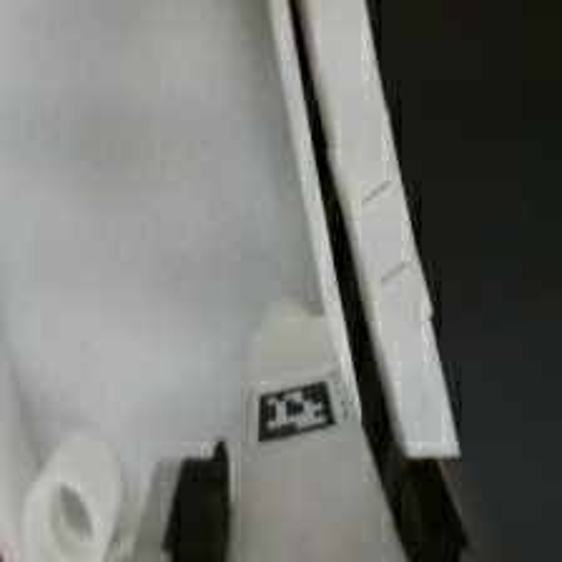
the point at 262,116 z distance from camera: 175 mm
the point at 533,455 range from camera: 198 mm
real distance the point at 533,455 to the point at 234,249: 159 mm
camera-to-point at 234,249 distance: 181 mm
